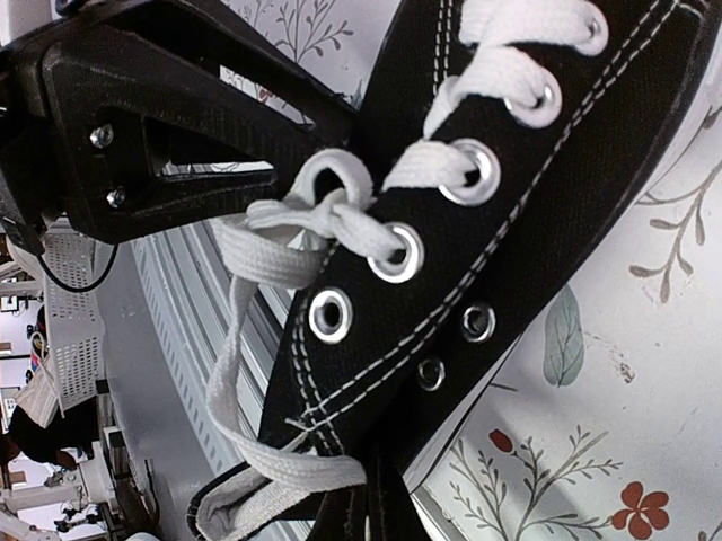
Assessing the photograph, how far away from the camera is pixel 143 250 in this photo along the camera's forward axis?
0.344 meters

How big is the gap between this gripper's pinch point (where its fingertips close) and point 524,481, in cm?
4.9

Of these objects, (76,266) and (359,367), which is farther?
(76,266)

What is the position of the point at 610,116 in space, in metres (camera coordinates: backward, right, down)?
(-0.053, 0.042, -0.026)

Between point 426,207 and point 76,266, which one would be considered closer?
point 426,207

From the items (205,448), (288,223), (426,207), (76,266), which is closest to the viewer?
(426,207)

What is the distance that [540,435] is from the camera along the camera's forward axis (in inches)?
3.75

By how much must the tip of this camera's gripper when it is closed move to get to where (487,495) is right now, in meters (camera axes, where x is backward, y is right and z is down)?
(-0.012, 0.039, 0.021)

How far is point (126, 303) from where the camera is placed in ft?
1.340

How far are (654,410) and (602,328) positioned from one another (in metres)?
0.027

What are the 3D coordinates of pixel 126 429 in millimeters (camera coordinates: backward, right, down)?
(-490, -371, 254)

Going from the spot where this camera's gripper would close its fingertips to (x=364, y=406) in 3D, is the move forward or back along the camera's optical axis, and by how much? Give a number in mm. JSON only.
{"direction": "back", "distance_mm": 26}

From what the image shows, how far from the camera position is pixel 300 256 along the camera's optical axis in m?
0.077

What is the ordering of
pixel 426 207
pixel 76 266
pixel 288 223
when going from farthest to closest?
pixel 76 266 > pixel 288 223 > pixel 426 207

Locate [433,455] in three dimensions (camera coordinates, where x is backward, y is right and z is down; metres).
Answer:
(-0.120, 0.024, 0.065)

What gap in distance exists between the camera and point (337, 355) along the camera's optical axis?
6.6cm

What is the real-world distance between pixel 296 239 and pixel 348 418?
3.9 cm

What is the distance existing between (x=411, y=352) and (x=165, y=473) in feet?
1.400

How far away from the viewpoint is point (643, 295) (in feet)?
0.254

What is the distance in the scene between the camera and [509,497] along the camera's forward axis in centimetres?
10.0

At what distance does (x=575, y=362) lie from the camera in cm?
8.9

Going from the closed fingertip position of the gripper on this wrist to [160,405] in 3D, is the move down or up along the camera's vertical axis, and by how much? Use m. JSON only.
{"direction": "down", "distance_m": 0.083}

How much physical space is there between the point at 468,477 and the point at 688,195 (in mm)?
106

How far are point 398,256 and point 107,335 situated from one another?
65.5 cm

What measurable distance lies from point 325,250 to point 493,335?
3.8cm

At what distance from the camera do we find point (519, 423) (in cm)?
10.0
